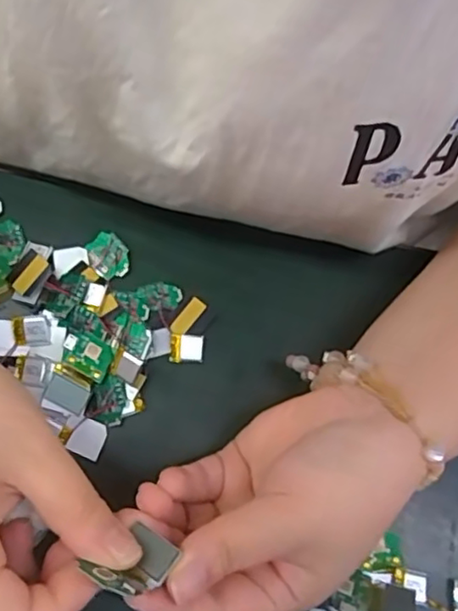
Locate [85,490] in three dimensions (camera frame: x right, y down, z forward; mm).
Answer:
(-51, 66, 215)

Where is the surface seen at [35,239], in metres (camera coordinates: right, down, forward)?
(-0.105, -0.035, 0.334)

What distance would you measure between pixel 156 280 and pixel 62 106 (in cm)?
10.8

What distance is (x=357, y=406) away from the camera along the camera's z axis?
26.6cm

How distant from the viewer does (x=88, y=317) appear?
1.017ft

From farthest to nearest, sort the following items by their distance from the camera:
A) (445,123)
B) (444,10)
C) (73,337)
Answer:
(73,337) > (445,123) > (444,10)

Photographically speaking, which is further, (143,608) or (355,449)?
(355,449)

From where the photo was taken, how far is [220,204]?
0.939 feet

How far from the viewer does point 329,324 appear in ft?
1.141

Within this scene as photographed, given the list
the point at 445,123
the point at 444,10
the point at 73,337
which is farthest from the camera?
the point at 73,337

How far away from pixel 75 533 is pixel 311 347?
0.577ft

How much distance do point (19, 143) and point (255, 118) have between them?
0.421 feet

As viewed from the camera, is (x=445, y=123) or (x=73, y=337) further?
(x=73, y=337)

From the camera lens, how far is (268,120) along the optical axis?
0.233m

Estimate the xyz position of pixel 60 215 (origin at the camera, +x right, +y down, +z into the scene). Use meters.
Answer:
(-0.093, -0.049, 0.341)

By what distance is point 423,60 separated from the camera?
212mm

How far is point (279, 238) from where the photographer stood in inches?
13.83

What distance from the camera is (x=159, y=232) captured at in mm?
346

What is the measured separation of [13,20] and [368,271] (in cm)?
21.3

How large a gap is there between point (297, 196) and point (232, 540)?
14.0 centimetres

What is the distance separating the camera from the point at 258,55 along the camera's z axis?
0.220 m

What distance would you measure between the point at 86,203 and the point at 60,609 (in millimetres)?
217

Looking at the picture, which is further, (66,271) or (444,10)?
(66,271)
